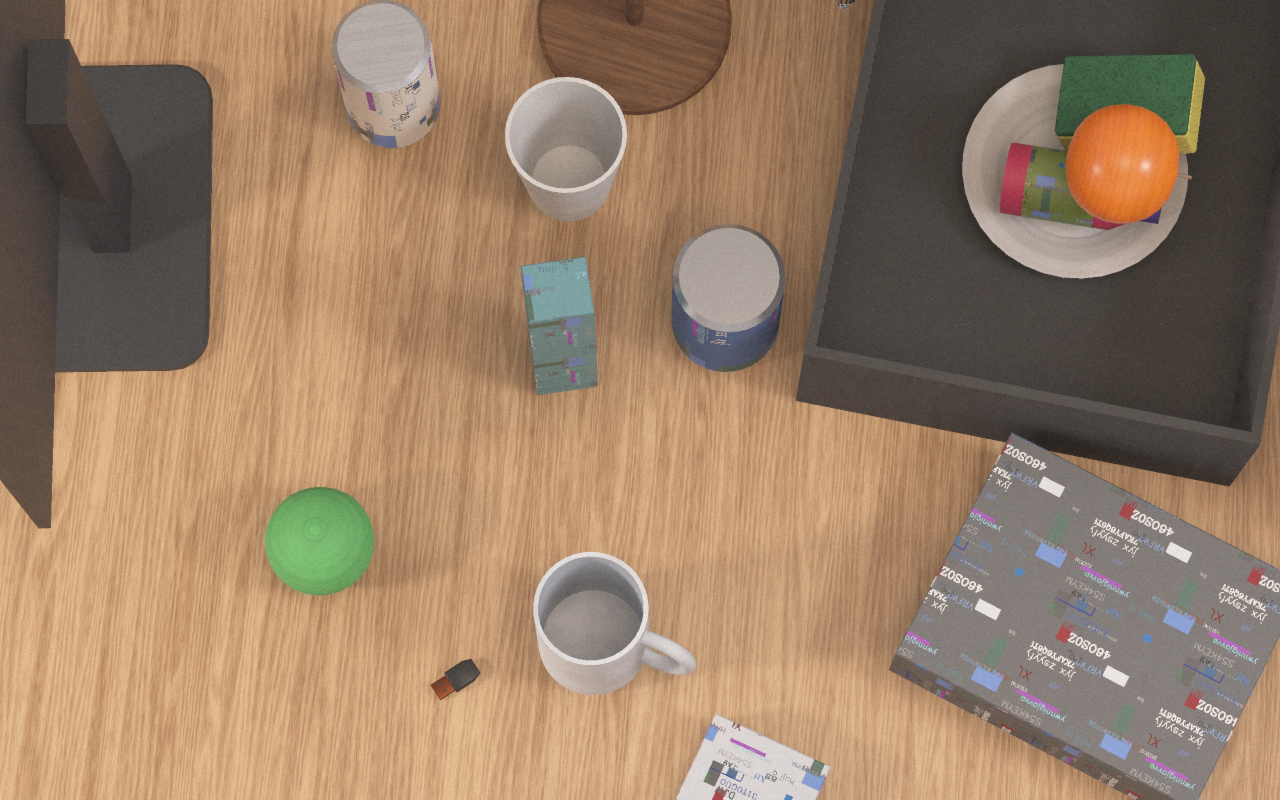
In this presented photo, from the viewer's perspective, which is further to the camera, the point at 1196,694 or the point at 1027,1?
the point at 1027,1

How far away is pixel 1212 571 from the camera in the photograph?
7.393 ft

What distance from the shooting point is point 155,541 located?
232.3cm

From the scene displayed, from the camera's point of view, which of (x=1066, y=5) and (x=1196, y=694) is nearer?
(x=1196, y=694)

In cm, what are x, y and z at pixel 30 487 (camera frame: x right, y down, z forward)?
(-37.4, 5.4, 210.8)

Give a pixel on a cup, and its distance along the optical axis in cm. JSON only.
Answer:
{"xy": [566, 145], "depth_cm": 238.8}

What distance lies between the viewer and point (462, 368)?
235.3 cm

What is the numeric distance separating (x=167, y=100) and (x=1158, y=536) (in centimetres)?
74.5

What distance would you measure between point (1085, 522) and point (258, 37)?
67.1cm

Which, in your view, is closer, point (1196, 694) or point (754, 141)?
point (1196, 694)

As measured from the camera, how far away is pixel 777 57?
2409 mm

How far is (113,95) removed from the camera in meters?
2.392

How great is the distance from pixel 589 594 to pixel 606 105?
329mm

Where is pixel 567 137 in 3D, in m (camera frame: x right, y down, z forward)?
(-0.050, -0.182, 2.377)

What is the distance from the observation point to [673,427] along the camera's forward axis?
2.342m

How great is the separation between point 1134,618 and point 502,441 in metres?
0.442

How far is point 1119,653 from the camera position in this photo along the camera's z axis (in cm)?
224.0

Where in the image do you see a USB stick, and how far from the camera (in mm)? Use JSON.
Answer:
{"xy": [456, 678], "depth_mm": 2291}

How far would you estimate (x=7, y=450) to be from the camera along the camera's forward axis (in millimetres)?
2031
